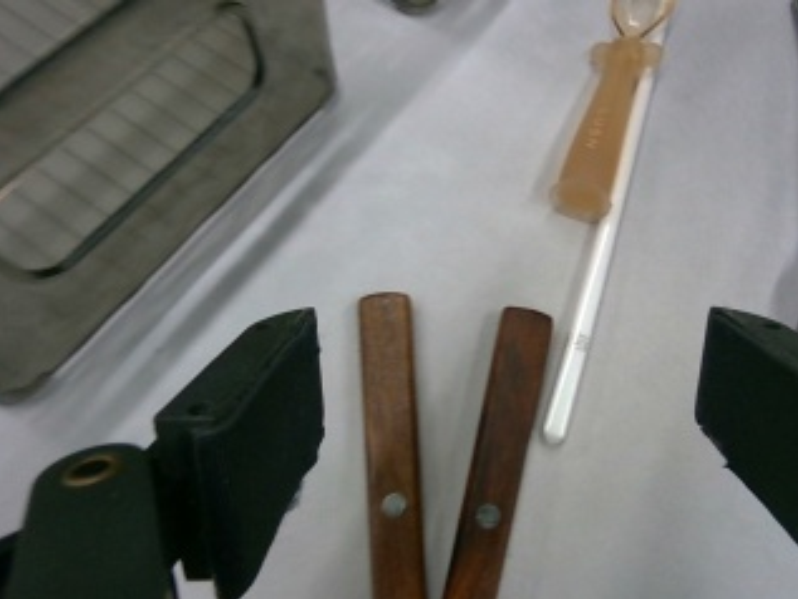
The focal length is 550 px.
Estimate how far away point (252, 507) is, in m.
0.070
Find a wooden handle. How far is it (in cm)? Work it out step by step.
Location: (522, 348)
Endpoints: (475, 453), (522, 463)
Span in pixels = sqrt((522 - 475)^2 + (463 - 453)^2) = 48 px
True span ≈ 1.3 cm
Distance from the camera = focal length * true span / span in pixels = 550 * 1.3 / 48 = 14.9 cm
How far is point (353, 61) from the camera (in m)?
0.210
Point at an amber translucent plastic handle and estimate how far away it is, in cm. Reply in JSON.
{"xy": [625, 56], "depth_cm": 20.9}
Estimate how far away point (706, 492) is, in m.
0.161
